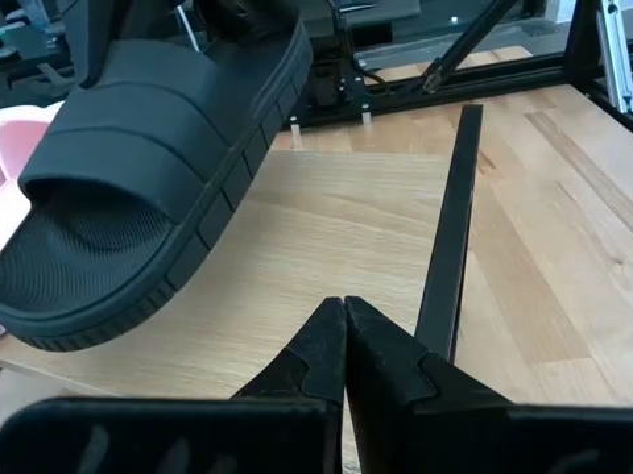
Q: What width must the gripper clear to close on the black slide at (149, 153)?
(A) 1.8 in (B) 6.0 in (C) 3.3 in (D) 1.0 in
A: C
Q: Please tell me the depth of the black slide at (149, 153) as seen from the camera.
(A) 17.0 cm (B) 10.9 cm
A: A
